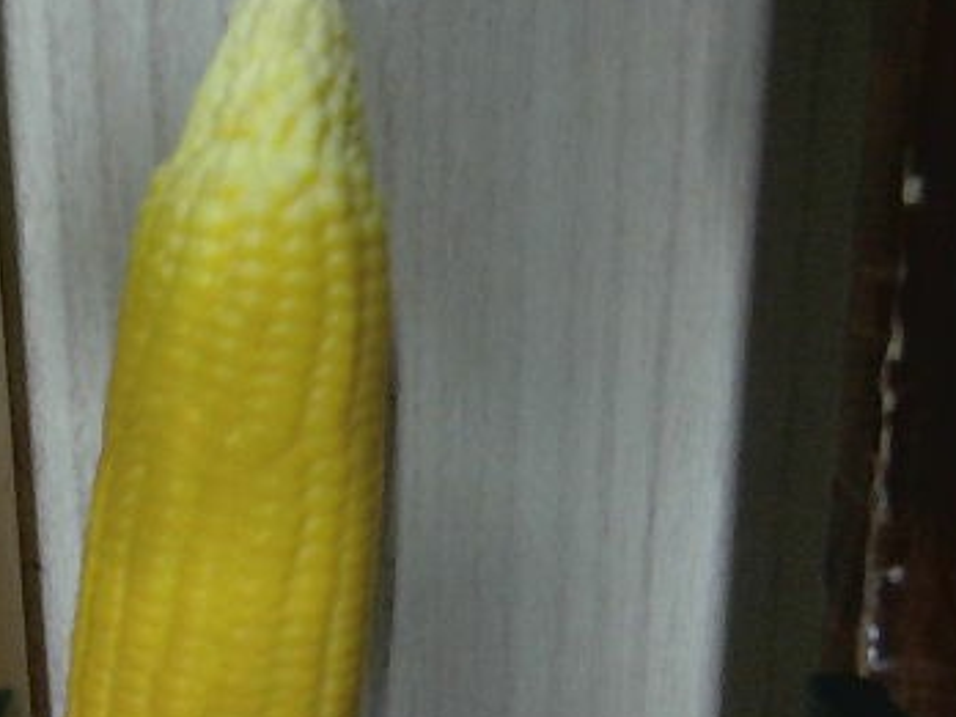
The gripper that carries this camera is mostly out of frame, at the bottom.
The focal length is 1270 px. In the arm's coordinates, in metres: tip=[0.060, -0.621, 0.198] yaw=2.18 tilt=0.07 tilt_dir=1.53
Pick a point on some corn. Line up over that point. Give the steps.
Corn: at (243, 501)
Going straight down, the gripper lands at: (365, 574)
Error right in the image: about -0.019 m
Error up in the image: about 0.015 m
Image right, in the arm's axes = (cos(yaw), sin(yaw)) = (cos(2.18), sin(2.18)) = (-0.572, 0.820)
Image up, in the arm's axes = (-sin(yaw), cos(yaw)) = (-0.820, -0.572)
Move = error right * image right + error up * image up = -0.019 * (-0.572, 0.820) + 0.015 * (-0.820, -0.572) = (-0.001, -0.024) m
New position = tip + move = (0.060, -0.621) + (-0.001, -0.024) = (0.059, -0.645) m
Length of the move = sqrt((-0.001)^2 + (-0.024)^2) = 0.024 m
Already lined up (within 0.02 m)? 0.024 >= 0.02, so no
